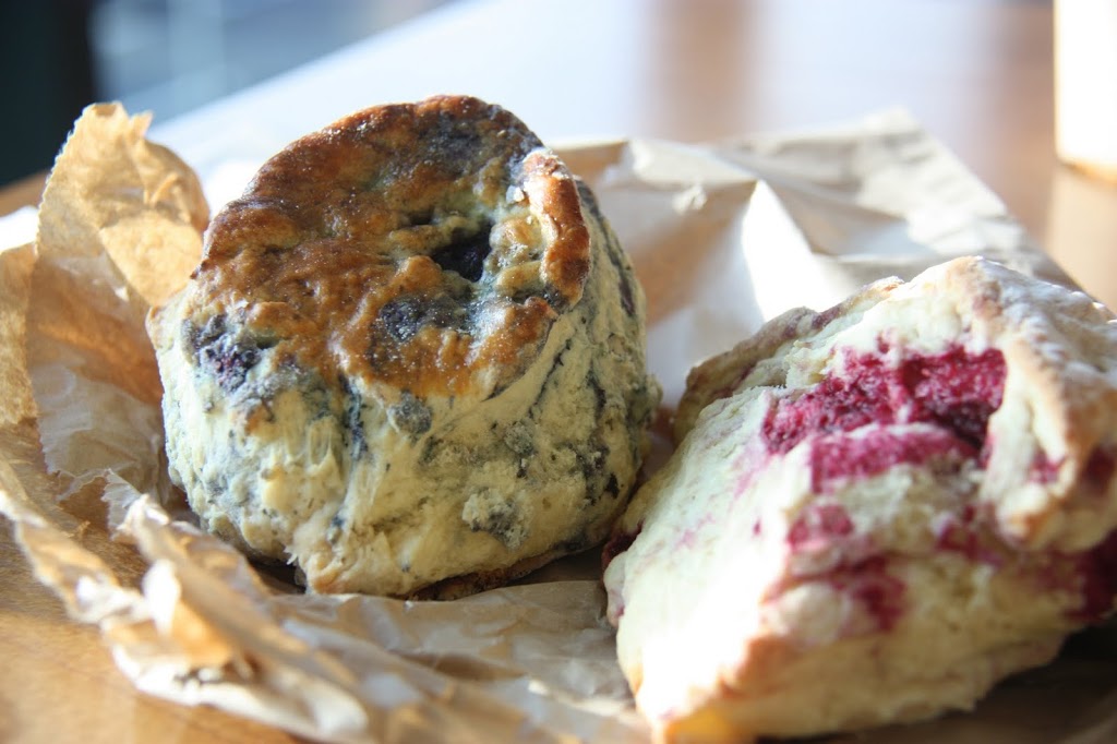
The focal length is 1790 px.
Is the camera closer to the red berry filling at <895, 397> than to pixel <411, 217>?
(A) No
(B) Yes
(B) Yes
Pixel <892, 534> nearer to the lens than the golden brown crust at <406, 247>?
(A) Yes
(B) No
(A) Yes
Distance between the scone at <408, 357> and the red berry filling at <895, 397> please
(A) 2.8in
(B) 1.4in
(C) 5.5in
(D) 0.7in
(A) 2.8in
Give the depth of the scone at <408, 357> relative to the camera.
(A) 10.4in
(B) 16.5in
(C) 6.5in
(A) 10.4in
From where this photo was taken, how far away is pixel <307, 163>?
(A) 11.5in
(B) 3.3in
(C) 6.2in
(A) 11.5in
